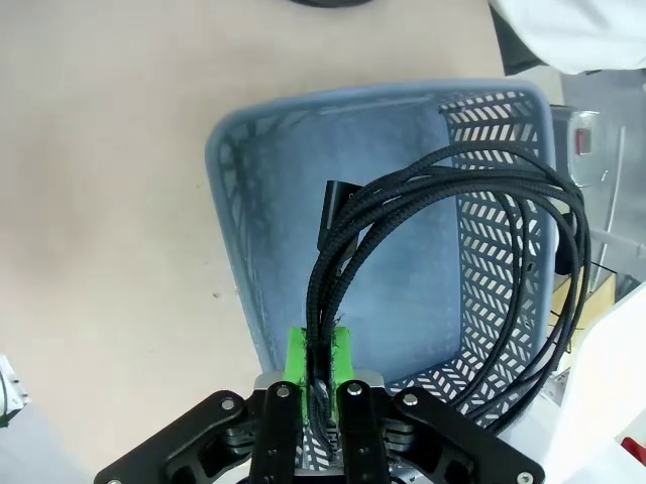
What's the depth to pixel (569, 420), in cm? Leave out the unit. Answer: 60.5
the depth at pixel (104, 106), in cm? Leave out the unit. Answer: 24.6
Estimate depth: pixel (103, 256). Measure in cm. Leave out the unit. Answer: 28.1
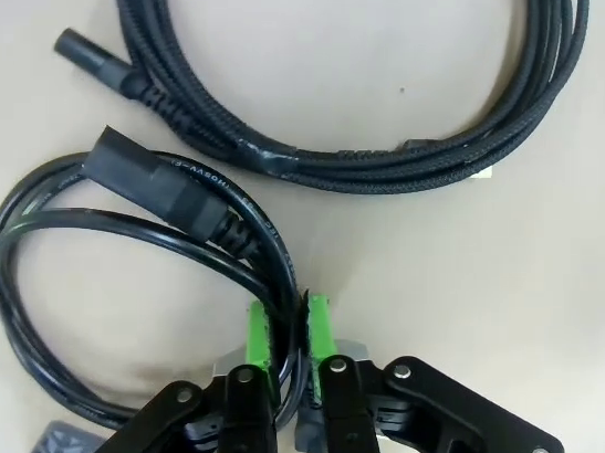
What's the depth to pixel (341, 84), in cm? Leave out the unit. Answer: 13.4
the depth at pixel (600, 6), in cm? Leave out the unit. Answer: 11.9
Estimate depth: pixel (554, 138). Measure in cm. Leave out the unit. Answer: 14.2
